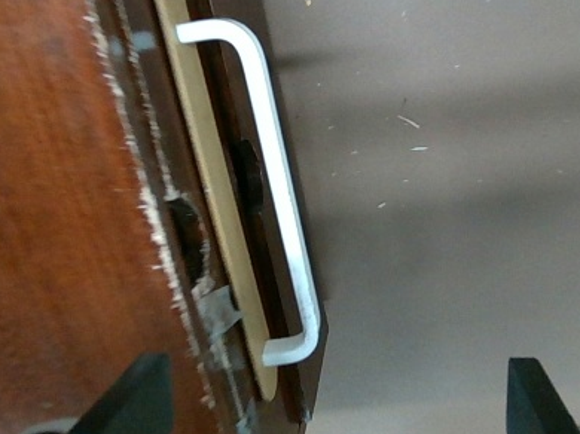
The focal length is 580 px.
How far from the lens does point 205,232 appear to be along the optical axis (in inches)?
9.41

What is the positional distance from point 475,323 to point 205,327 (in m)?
0.28

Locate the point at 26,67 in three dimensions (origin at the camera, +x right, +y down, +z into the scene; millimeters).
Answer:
(-85, -49, 194)

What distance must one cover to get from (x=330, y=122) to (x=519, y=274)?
0.597ft

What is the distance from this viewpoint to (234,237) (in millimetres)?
258

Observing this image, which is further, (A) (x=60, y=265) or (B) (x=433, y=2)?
(B) (x=433, y=2)

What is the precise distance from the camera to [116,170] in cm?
20.3

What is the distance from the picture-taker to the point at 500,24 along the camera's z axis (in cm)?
35.2

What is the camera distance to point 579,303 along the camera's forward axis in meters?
0.42

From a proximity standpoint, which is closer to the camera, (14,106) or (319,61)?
(14,106)

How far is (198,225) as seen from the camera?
0.23 meters

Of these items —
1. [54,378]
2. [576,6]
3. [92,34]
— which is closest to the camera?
[92,34]

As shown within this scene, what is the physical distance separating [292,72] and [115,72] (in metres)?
0.21

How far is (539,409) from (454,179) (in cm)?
29.5

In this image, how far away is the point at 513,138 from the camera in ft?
1.25

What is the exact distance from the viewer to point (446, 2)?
1.157 feet

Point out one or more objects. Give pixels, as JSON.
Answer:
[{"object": "handle", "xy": [271, 182]}]

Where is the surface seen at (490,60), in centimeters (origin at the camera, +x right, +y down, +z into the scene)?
(13.2, -10.4, 36.2)
